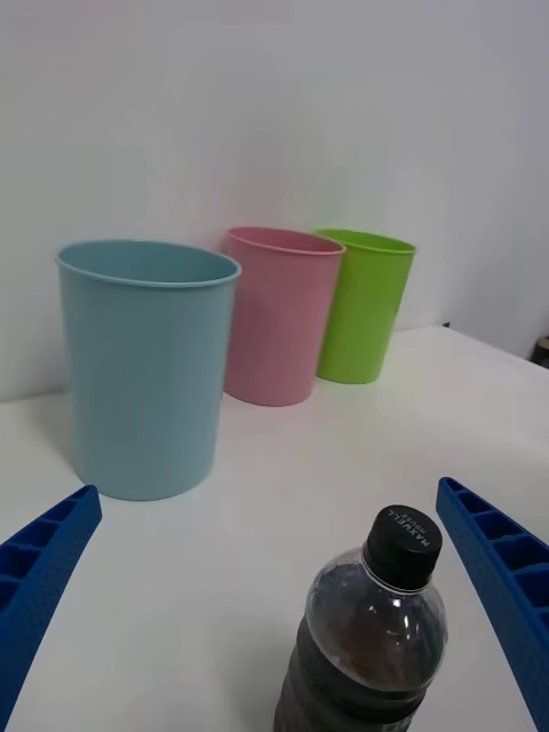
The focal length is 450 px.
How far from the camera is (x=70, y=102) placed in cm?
47.2

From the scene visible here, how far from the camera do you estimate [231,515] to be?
1.453 ft

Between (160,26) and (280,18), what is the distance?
0.17 meters

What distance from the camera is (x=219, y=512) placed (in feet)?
1.45

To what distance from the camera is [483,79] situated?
837mm

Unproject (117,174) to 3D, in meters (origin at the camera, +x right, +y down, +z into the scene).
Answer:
(-0.185, -0.230, 0.531)

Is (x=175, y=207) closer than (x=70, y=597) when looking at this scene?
No

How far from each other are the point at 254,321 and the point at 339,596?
42.1cm

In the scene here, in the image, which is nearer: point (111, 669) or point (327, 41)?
point (111, 669)

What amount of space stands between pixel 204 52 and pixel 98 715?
0.64 m

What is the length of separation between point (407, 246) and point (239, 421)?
16.01 inches

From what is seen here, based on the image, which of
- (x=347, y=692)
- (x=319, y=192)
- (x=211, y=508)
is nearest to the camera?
(x=347, y=692)

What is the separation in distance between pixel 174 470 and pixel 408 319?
746 mm

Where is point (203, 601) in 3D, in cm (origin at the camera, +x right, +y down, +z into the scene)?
(-5.5, 18.3, 35.2)

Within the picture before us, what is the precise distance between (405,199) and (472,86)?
239 mm

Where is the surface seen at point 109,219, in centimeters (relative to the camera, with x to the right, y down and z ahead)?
(-20.0, -18.3, 54.7)

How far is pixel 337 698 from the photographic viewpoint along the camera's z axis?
0.21 m

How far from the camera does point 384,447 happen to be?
58.9 cm

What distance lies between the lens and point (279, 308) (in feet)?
1.90

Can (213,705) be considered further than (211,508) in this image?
No

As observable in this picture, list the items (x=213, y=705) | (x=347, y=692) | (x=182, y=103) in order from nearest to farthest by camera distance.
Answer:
1. (x=347, y=692)
2. (x=213, y=705)
3. (x=182, y=103)

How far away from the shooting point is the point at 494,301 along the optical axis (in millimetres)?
1241

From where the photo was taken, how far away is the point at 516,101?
925mm
